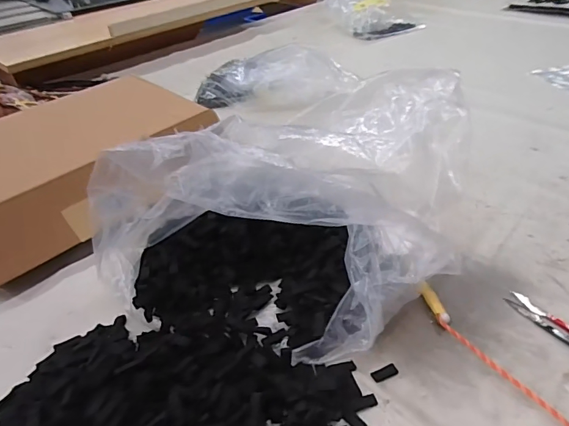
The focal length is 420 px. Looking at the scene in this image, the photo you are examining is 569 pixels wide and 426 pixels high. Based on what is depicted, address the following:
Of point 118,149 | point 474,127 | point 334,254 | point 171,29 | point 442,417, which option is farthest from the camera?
point 171,29

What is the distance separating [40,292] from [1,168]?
0.787ft

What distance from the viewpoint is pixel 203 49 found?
4.136 feet

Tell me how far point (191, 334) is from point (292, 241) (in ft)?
0.512

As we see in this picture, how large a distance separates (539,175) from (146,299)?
58.4 centimetres

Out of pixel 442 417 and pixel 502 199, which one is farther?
pixel 502 199

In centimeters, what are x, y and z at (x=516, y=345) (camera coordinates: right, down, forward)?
(22.8, 13.0, 40.9)

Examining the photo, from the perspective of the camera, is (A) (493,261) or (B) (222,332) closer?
(B) (222,332)

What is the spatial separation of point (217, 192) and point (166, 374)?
168mm

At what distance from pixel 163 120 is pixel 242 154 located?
0.412 metres

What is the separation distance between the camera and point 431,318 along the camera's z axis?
1.441 ft

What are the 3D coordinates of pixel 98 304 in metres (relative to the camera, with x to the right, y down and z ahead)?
(-0.206, 0.102, 0.482)

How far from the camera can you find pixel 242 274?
0.480 meters

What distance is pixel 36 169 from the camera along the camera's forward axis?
0.653 m

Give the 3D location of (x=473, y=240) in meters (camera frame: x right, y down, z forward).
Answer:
(0.238, 0.034, 0.523)

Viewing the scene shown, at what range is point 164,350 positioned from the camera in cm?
38.6

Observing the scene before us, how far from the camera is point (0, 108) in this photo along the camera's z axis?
0.728 m

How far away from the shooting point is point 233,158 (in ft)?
1.304

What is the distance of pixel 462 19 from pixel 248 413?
1.383m

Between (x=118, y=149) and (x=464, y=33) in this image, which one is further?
(x=464, y=33)

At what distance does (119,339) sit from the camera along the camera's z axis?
418 millimetres

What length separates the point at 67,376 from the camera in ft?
1.256

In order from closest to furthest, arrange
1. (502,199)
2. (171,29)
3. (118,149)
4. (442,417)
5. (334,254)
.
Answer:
(442,417) → (118,149) → (334,254) → (502,199) → (171,29)
